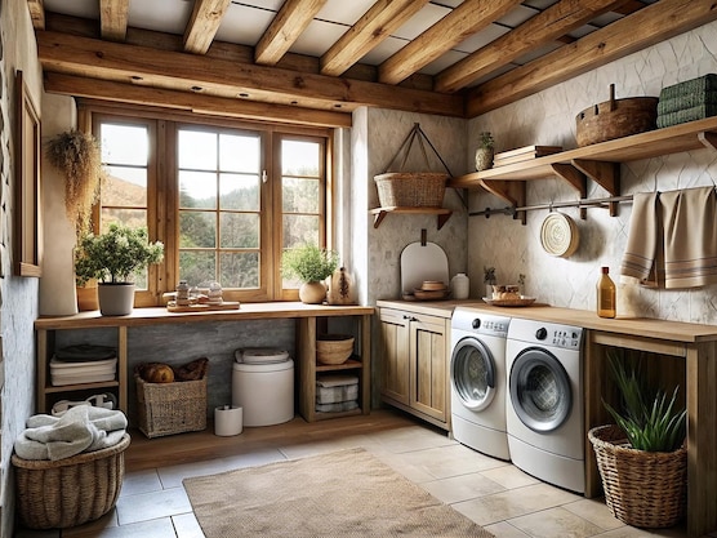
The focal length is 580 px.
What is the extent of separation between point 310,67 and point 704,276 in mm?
2825

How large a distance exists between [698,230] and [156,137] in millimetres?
3453

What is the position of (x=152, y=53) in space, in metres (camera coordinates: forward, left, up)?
(3.61, 1.27, 1.34)

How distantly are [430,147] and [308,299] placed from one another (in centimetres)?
152

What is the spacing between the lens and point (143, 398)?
373cm

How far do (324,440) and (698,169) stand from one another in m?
2.62

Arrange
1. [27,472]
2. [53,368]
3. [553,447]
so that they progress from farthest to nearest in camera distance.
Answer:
[53,368]
[553,447]
[27,472]

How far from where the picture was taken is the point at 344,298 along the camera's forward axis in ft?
14.2

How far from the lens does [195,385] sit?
3.79 metres

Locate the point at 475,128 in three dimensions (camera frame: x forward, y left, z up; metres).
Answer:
(4.56, -0.93, 1.12)

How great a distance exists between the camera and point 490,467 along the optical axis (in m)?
3.18

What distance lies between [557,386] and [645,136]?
1282 mm

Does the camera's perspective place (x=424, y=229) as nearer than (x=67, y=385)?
No

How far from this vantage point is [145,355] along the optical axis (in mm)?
4074

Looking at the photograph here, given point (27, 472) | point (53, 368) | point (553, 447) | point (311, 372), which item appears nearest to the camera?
point (27, 472)

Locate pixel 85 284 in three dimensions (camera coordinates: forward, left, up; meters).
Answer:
(3.77, 1.76, -0.10)

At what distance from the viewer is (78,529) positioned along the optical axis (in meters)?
2.51

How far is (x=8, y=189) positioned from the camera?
7.78 ft

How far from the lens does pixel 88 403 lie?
3.33 m

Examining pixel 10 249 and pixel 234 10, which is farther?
pixel 234 10

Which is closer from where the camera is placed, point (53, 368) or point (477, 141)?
point (53, 368)

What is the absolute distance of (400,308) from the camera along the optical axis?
13.2ft

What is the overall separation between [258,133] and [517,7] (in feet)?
7.01
